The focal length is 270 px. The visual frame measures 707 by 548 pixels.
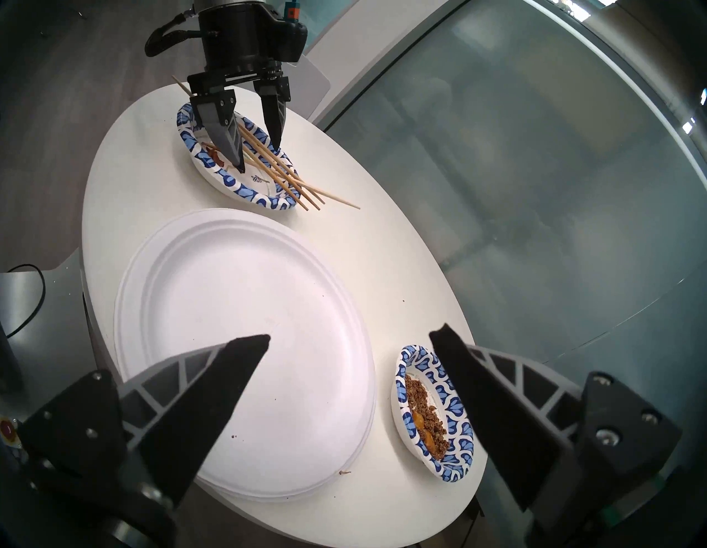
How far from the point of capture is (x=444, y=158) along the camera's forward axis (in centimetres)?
98.9

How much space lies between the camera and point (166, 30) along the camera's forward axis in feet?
0.708

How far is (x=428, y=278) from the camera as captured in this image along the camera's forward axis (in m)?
0.758

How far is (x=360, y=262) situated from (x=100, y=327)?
1.278ft

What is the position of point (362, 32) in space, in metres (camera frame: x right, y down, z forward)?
(0.047, -1.179, 1.144)

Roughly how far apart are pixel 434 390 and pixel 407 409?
0.482 ft

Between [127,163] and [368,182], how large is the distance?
2.167 ft

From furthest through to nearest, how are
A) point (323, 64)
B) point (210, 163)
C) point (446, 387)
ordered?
point (323, 64) > point (446, 387) > point (210, 163)

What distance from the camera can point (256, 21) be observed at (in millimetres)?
216

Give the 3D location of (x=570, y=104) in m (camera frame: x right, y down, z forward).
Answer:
(0.724, -0.557, 0.730)

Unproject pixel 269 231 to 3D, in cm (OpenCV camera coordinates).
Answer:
(-9.6, -4.9, 30.1)

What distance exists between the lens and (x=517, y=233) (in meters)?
0.840

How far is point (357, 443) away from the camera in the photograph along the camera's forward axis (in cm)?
24.5

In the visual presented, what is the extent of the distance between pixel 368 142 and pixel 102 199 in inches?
45.98

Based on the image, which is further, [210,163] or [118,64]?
[118,64]

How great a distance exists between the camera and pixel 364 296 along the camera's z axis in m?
0.442

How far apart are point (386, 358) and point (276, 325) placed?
0.197m

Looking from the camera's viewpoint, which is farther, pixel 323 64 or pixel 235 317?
pixel 323 64

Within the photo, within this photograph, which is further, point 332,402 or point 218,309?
point 332,402

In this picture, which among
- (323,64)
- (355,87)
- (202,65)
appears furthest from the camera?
(202,65)

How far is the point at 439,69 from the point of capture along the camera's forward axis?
99.7cm

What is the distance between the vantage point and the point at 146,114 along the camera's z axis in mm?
277

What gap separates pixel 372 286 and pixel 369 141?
0.943 meters
